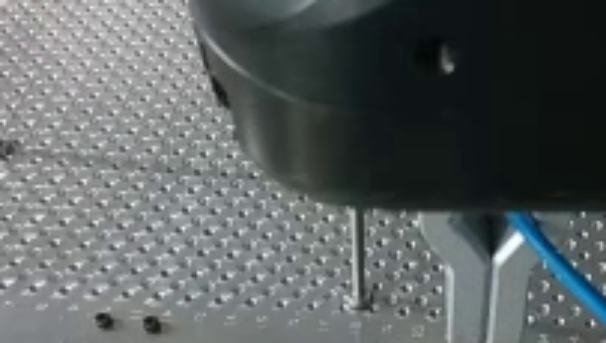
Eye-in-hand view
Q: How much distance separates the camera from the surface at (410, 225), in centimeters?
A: 63.8 cm
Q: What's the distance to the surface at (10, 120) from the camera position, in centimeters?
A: 74.4 cm
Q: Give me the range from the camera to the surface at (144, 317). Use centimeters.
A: 58.8 cm
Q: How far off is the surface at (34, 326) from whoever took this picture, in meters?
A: 0.589 m
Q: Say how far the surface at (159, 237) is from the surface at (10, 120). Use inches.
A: 7.2 in
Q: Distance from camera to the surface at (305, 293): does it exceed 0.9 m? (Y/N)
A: N
